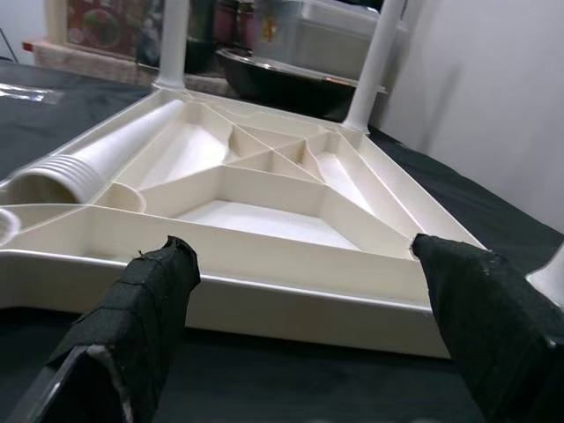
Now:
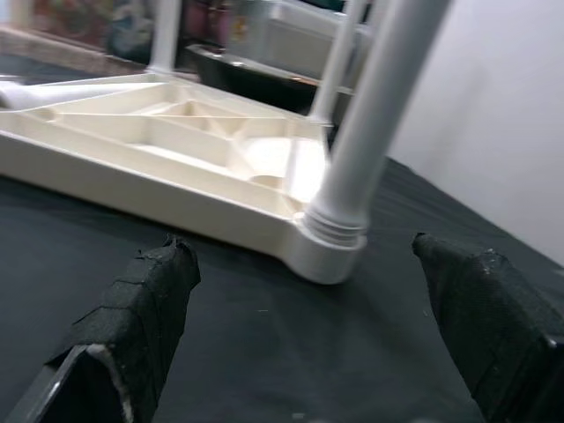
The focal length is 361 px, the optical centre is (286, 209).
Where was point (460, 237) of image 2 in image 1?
[521, 247]
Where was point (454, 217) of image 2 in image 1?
[509, 223]
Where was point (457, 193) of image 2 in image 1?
[508, 196]
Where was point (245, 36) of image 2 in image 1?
[275, 38]
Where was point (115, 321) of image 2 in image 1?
on the gripper
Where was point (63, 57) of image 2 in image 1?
[96, 68]
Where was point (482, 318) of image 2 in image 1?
on the gripper
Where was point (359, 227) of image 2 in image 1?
hidden
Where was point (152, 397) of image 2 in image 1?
on the gripper
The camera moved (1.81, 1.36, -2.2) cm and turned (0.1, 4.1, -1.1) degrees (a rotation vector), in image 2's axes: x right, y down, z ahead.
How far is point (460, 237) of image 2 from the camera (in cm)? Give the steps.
Same point in image 1: (521, 247)
Lens distortion: small
With the camera's turn undone = (521, 247) rotated by (-0.1, -4.1, 1.1) degrees = (485, 250)
Parallax in x = 485 − 460 = 25 px
Pixels from centre = 485 − 286 = 199 px
Depth = (focal length × move right − pixels from centre × move ahead) / parallax = (361 × 1.81 − 199 × (-2.2)) / 25 = (653.41 − (-437.8)) / 25 = 1091.21 / 25 = 43.6 cm
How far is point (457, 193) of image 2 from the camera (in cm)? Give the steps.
Same point in image 1: (508, 196)
Lens distortion: small
With the camera's turn undone = (508, 196) rotated by (-0.1, -4.1, 1.1) degrees = (474, 201)
Parallax in x = 474 − 457 = 17 px
Pixels from centre = 474 − 286 = 188 px
Depth = (focal length × move right − pixels from centre × move ahead) / parallax = (361 × 1.81 − 188 × (-2.2)) / 17 = (653.41 − (-413.6)) / 17 = 1067.01 / 17 = 62.8 cm
